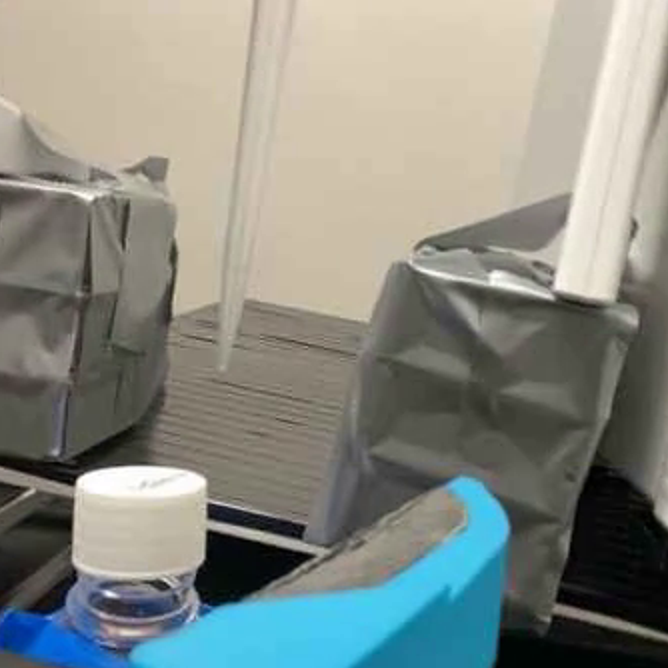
(1) How far does the camera sit from the white cap @ column 139, row 513, in mm? No need to be exact.
Solution: 262 mm.
(2) Does the white cap @ column 139, row 513 fit in 20 mm of space side to side? Yes or no?
Solution: No.
